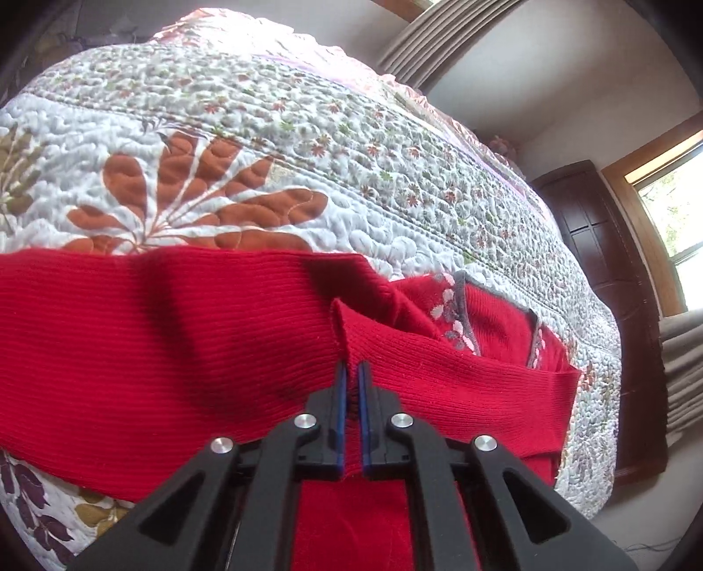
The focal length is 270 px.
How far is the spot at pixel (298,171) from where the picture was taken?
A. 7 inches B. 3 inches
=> A
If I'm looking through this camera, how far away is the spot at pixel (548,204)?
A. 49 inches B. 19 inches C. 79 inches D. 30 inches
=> A
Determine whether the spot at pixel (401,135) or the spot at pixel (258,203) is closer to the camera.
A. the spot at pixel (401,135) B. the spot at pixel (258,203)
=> B
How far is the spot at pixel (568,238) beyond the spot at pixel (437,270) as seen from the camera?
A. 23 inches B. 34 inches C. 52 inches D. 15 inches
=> B
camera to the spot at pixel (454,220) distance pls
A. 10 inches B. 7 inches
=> A
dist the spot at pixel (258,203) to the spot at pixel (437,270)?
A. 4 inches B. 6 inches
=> B
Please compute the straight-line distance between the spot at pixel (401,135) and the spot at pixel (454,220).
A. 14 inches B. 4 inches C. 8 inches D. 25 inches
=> B
